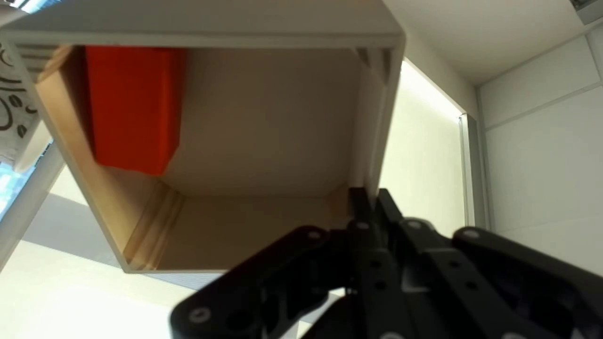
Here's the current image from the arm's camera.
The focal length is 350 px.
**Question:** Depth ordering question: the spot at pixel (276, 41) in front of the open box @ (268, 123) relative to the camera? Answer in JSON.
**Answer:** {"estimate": true}

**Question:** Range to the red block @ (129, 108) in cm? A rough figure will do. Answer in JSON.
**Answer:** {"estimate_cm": 15}

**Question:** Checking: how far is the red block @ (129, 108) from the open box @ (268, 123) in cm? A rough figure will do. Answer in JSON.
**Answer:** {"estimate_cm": 8}

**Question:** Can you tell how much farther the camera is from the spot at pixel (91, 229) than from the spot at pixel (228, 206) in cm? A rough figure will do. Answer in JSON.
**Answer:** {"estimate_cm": 47}

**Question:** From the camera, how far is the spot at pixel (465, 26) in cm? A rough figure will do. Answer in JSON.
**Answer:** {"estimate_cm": 148}

